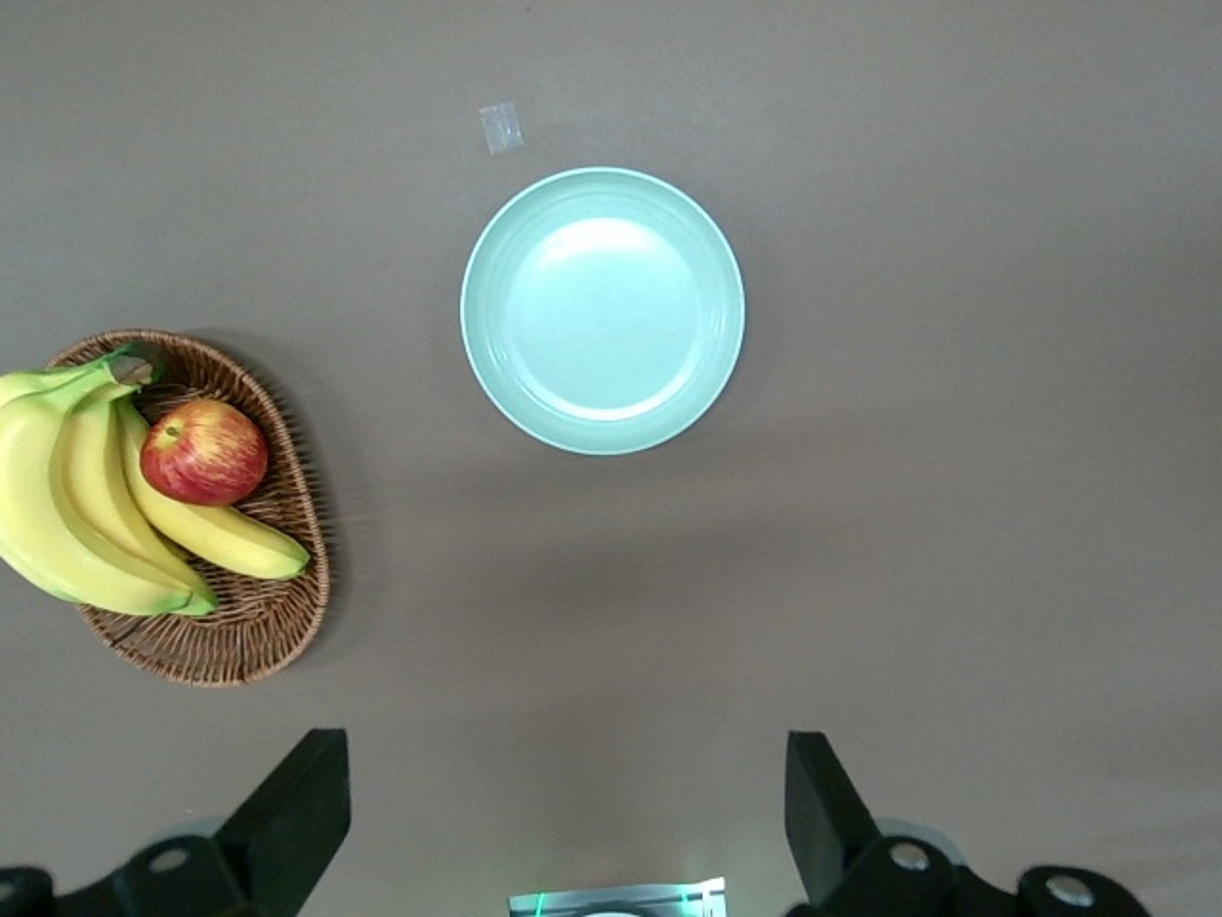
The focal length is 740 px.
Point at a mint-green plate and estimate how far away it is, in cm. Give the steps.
Pixel: (604, 310)
Opposite edges: (602, 169), (602, 453)
Size in pixels = 453 − 169 = 284 px
True size ≈ 19.5 cm
Distance from the camera = focal length × true size ÷ size in pixels = 740 × 19.5 ÷ 284 = 50.8 cm
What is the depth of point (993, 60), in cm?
49.4
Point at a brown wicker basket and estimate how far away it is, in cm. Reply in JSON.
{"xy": [260, 625], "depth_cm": 58.6}
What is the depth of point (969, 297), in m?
0.532
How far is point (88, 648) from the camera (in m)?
0.607
